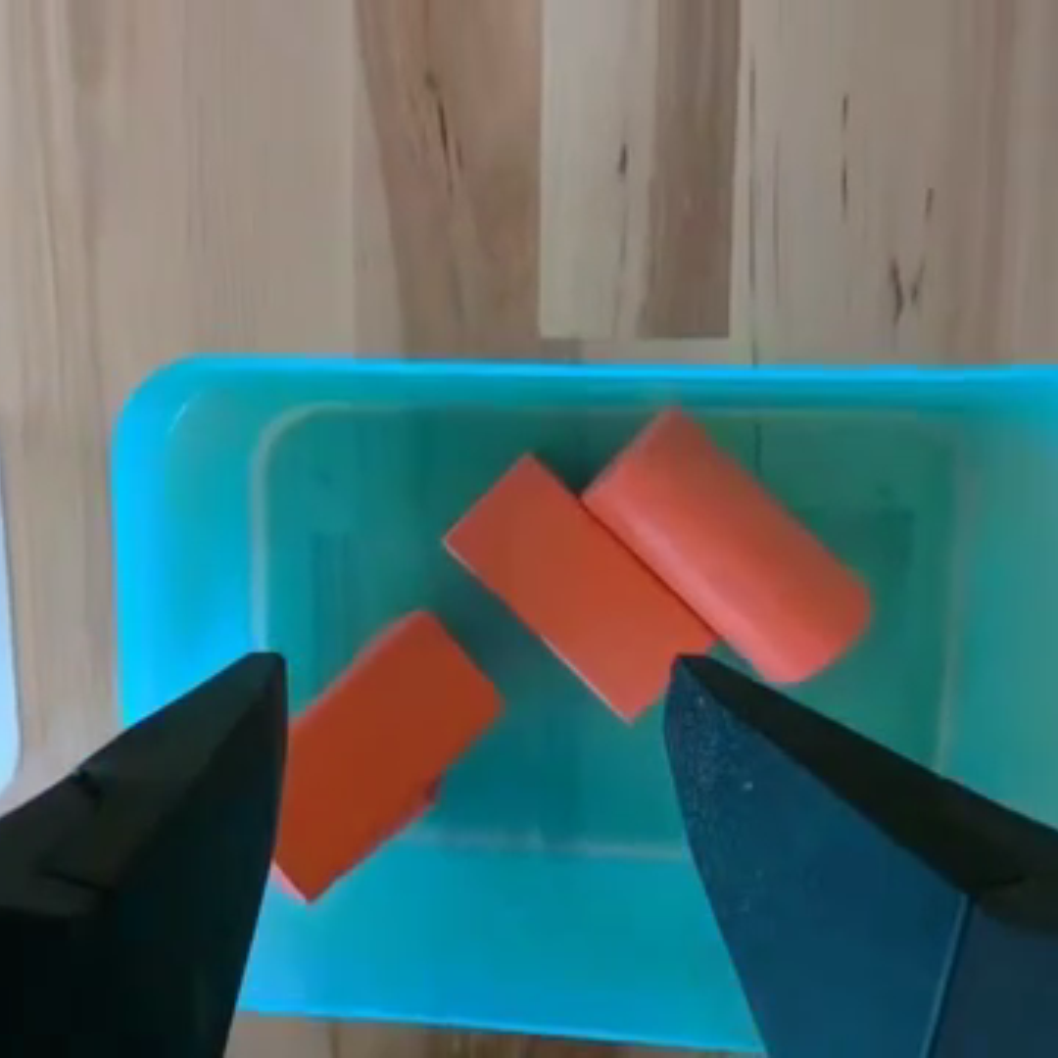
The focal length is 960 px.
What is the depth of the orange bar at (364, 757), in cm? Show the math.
True size ≈ 3.4 cm
Edges: (312, 705), (420, 813)
Apparent size = √((420 − 312)² + (813 − 705)²) = 153 px
Distance from the camera = focal length × true size ÷ apparent size = 960 × 3.4 ÷ 153 = 21.3 cm
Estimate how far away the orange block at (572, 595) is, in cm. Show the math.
True size ≈ 2.7 cm
Edges: (535, 634), (622, 546)
Apparent size = √((622 − 535)² + (634 − 546)²) = 124 px
Distance from the camera = focal length × true size ÷ apparent size = 960 × 2.7 ÷ 124 = 20.9 cm
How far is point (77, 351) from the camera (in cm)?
24.3
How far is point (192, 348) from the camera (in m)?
0.24
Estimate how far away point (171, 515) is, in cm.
19.4
